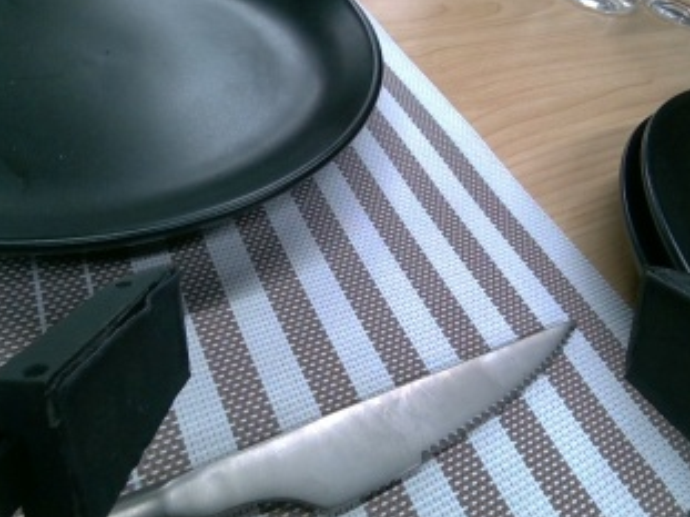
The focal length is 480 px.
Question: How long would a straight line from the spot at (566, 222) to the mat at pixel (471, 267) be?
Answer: Around 2 inches

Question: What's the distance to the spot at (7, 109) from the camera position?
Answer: Around 7 inches

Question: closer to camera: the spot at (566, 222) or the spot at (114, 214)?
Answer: The spot at (114, 214)

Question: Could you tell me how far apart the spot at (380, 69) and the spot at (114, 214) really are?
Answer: Around 4 inches

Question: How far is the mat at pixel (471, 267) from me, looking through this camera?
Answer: Around 7 inches

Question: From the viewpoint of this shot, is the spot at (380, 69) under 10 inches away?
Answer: Yep

